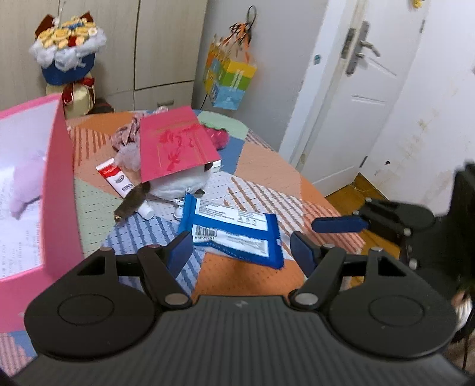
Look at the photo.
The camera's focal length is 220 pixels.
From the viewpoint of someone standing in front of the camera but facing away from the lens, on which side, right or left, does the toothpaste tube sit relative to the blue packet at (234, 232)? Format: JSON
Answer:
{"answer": "left"}
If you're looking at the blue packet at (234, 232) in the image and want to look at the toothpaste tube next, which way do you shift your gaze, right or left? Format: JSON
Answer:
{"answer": "left"}
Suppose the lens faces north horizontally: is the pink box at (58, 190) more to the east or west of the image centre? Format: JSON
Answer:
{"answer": "west"}
